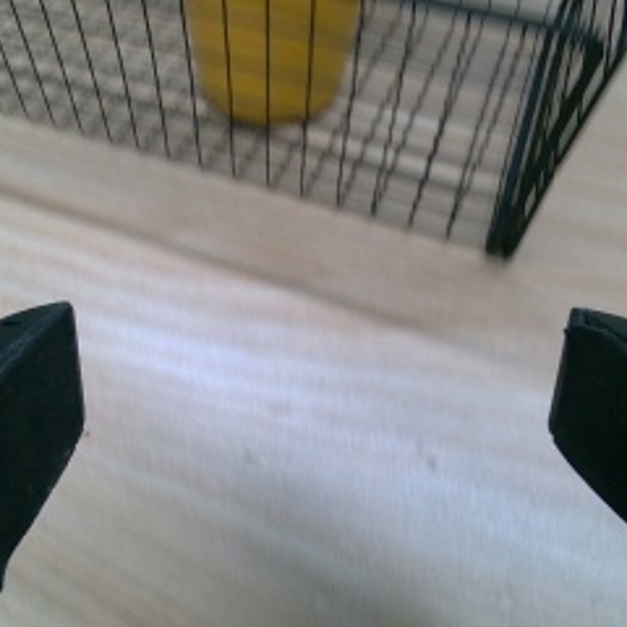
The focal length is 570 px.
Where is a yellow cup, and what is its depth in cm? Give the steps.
Location: (273, 50)
Endpoints: (197, 64), (346, 64)
Span in pixels = 346 - 197 = 149 px
Actual span ~ 5.7 cm
Depth = focal length * actual span / span in pixels = 570 * 5.7 / 149 = 21.8 cm
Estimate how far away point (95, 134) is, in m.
0.226
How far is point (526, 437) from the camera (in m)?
0.152
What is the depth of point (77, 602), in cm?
13.1
